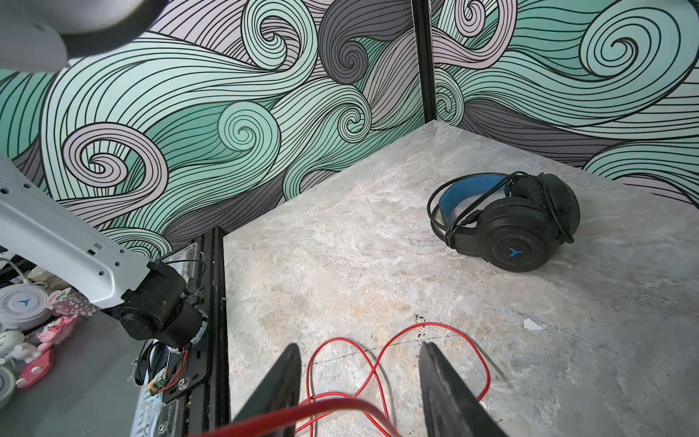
Prompt: which way to nudge the arm for the black headphones at (525, 223), left or right
[1] right
[2] left
Response: 1

Prompt: Going 400 millimeters along the direction the fingers point: short of the black headphones at (525, 223) still?
[1] Yes
[2] No
Response: 2

